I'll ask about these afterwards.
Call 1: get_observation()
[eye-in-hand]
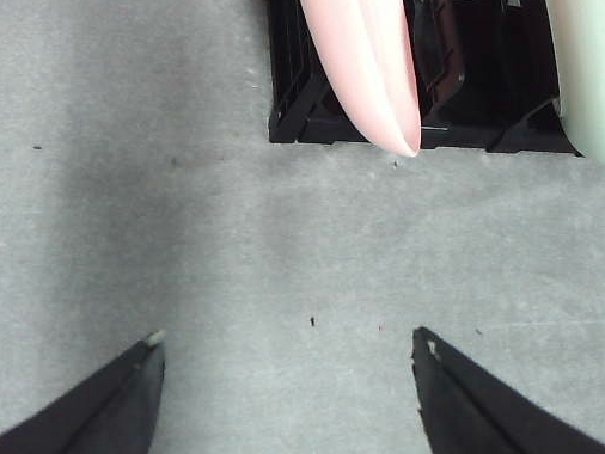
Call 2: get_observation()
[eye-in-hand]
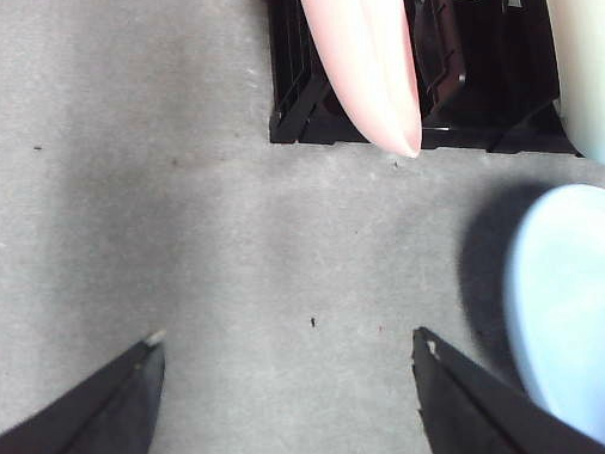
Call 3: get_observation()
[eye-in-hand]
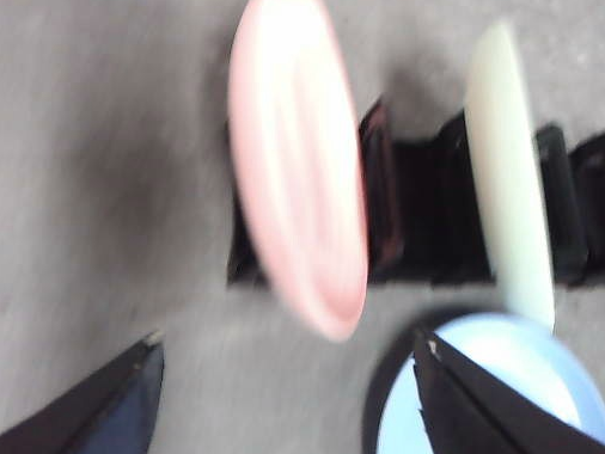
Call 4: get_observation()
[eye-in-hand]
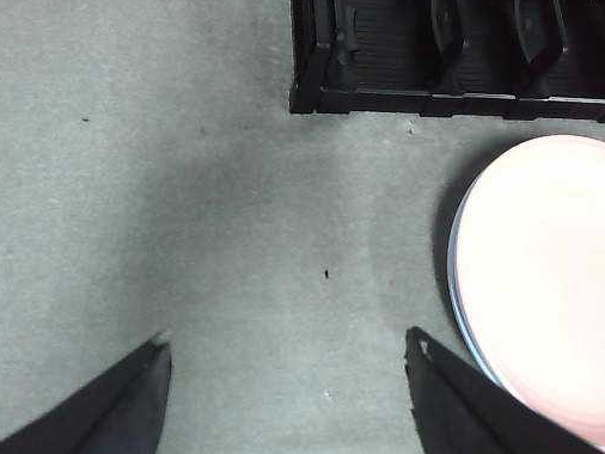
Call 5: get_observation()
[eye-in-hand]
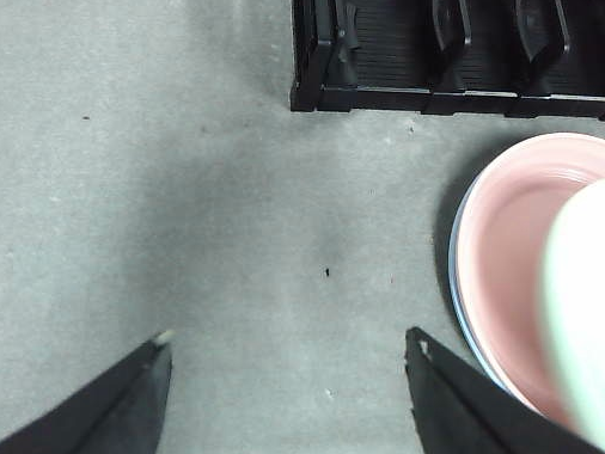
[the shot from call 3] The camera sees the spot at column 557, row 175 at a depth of 40.2 cm.
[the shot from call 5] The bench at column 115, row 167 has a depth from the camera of 33.4 cm.
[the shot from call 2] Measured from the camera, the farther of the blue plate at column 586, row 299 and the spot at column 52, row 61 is the blue plate at column 586, row 299.
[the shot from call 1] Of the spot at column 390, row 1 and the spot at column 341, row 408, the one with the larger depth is the spot at column 341, row 408.
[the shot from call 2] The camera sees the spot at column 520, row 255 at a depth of 35.5 cm.
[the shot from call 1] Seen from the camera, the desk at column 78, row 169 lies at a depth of 29.7 cm.
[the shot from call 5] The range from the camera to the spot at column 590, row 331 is 36.5 cm.
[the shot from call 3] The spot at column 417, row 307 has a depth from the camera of 41.1 cm.
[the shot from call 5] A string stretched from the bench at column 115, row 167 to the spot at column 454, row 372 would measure 28.1 cm.
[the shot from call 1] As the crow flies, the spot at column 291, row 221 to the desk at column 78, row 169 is 12.4 cm.
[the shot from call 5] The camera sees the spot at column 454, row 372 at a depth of 10.0 cm.
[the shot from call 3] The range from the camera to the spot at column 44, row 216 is 33.5 cm.
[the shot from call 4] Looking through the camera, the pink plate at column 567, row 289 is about 37.2 cm away.
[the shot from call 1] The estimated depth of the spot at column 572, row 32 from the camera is 27.8 cm.
